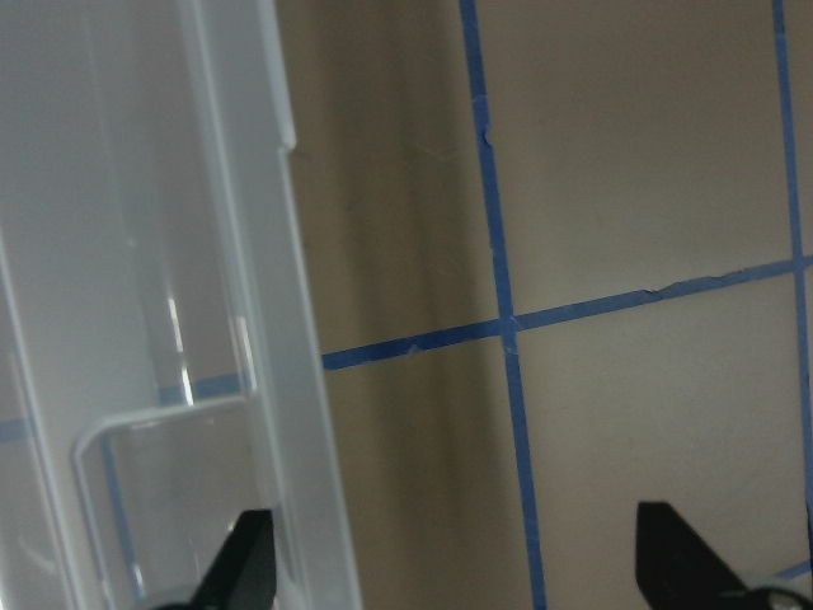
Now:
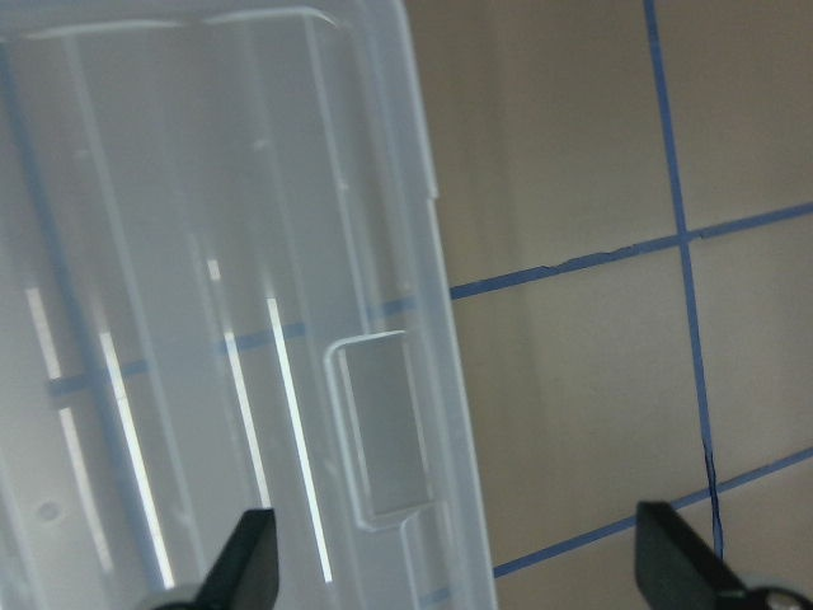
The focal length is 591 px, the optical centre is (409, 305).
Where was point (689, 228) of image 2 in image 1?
[805, 252]
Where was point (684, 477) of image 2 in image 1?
[782, 547]
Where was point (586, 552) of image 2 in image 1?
out of view
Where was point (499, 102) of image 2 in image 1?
[605, 87]
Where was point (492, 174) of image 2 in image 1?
[591, 174]
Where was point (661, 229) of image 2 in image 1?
[774, 252]
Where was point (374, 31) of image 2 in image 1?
out of view
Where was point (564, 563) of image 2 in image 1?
out of view
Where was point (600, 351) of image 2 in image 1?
[701, 396]
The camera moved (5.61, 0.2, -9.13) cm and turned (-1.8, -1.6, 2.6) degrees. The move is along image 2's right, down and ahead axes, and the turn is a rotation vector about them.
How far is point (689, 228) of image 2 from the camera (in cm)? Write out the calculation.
Match in image 1: (805, 252)
Lens distortion: small
With the camera's turn undone = (805, 252) rotated by (1.8, 1.6, -2.6) degrees = (828, 213)
Shift in x = 828 − 689 = 139 px
Pixels from centre = 828 − 409 = 419 px
Depth = (focal length × move right − pixels from centre × move ahead) / shift = (591 × 5.61 − 419 × (-9.13)) / 139 = (3315.51 − (-3825.47)) / 139 = 7140.98 / 139 = 51.4 cm
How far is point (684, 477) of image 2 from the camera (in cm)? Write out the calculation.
Match in image 1: (782, 547)
Lens distortion: small
With the camera's turn undone = (782, 547) rotated by (1.8, 1.6, -2.6) degrees = (811, 512)
Shift in x = 811 − 684 = 127 px
Pixels from centre = 811 − 409 = 402 px
Depth = (focal length × move right − pixels from centre × move ahead) / shift = (591 × 5.61 − 402 × (-9.13)) / 127 = (3315.51 − (-3670.26)) / 127 = 6985.77 / 127 = 55.0 cm
